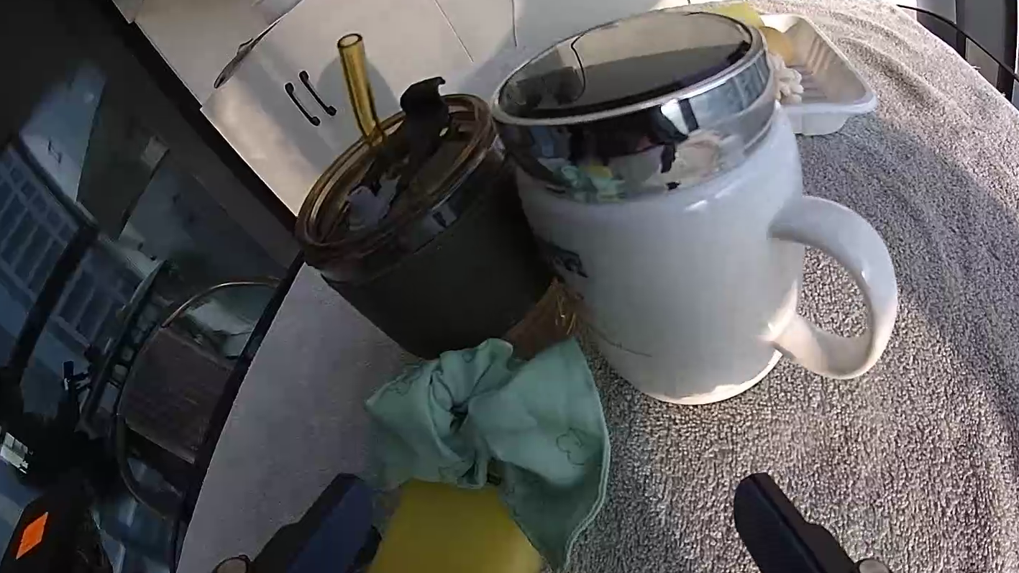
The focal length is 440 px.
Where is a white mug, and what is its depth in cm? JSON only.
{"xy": [687, 282], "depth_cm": 10.7}
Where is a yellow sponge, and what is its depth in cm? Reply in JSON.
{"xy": [451, 548], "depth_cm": 13.6}
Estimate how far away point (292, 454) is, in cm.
24.7
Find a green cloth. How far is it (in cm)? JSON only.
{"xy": [467, 418], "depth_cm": 13.1}
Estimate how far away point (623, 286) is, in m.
0.11
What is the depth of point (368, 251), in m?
0.13
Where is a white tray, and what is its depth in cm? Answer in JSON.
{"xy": [838, 93], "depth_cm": 20.6}
